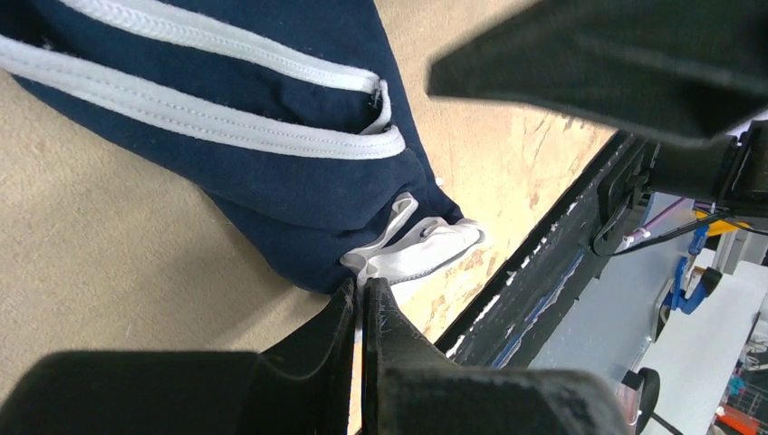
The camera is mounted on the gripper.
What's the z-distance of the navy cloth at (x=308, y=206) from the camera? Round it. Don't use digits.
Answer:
twelve centimetres
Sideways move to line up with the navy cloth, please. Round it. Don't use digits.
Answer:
left by two centimetres
